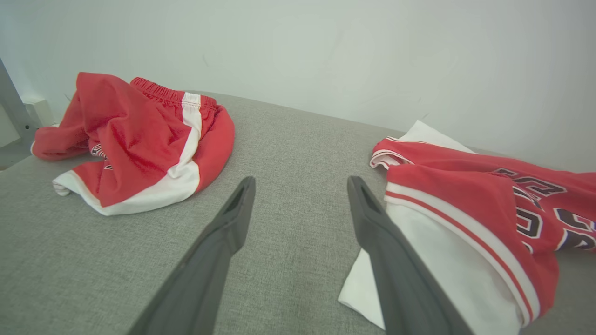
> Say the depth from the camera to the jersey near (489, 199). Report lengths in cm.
16.4
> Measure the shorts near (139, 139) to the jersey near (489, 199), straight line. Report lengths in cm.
30.1
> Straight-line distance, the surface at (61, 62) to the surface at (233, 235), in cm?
92.5
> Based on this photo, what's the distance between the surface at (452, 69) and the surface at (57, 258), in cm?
73.1
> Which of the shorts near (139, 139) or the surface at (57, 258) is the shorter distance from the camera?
surface at (57, 258)
